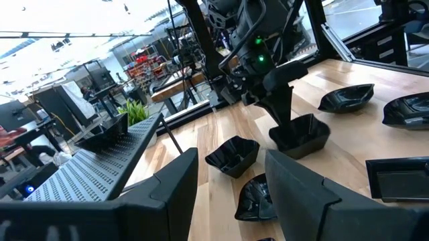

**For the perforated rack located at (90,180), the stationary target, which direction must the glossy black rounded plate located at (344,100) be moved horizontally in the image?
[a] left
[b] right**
[a]

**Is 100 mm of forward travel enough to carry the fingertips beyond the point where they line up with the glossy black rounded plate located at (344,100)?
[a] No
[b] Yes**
[a]

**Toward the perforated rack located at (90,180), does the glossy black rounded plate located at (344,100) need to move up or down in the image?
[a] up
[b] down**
[b]

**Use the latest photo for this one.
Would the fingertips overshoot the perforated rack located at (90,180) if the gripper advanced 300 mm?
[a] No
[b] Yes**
[b]

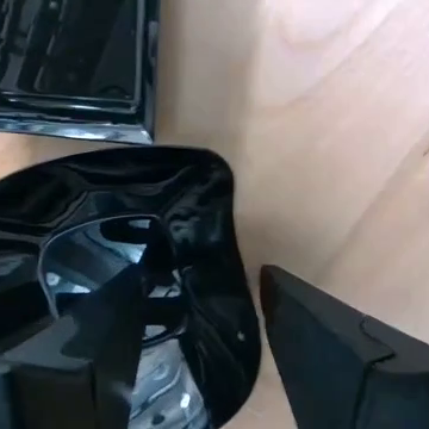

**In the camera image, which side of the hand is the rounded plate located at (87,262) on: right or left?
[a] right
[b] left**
[b]

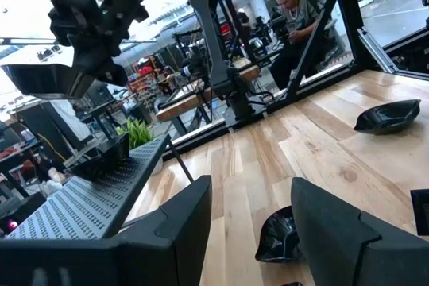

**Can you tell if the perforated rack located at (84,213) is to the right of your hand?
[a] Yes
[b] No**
[b]

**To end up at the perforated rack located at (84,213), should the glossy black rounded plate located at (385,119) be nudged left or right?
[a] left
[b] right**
[a]

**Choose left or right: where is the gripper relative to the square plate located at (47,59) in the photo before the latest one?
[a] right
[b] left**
[a]

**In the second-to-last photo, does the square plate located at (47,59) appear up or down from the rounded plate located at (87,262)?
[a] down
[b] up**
[b]

